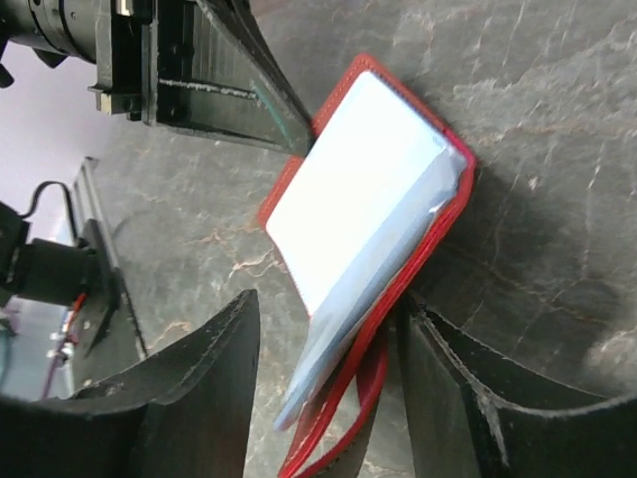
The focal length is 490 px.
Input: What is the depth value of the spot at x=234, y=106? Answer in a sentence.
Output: In this image, the depth of the spot at x=234, y=106 is roughly 239 mm.
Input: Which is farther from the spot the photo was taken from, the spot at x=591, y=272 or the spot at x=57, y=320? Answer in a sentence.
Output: Comparing how far the spot at x=591, y=272 and the spot at x=57, y=320 are from the camera, the farther is the spot at x=57, y=320.
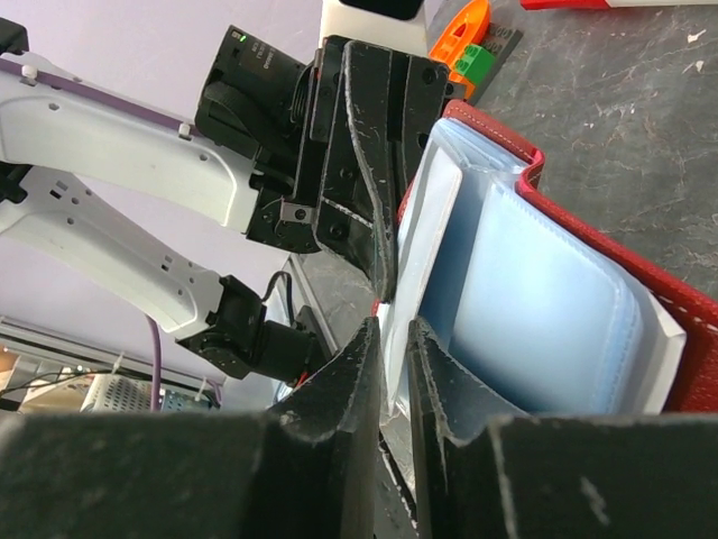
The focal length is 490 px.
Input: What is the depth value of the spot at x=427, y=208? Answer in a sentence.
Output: In this image, the depth of the spot at x=427, y=208 is roughly 166 mm.
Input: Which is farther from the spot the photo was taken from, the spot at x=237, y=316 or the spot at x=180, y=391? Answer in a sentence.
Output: Comparing how far the spot at x=237, y=316 and the spot at x=180, y=391 are from the camera, the farther is the spot at x=180, y=391.
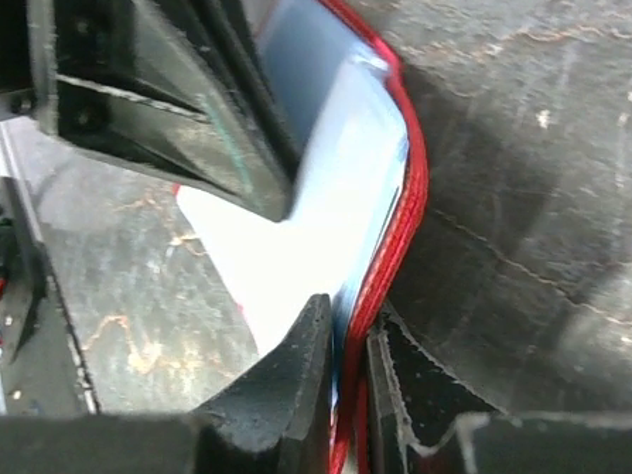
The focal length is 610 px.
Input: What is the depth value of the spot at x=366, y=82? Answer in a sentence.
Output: In this image, the depth of the spot at x=366, y=82 is roughly 165 mm.
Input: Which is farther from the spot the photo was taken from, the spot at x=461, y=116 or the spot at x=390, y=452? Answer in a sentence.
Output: Comparing how far the spot at x=461, y=116 and the spot at x=390, y=452 are from the camera, the farther is the spot at x=461, y=116.
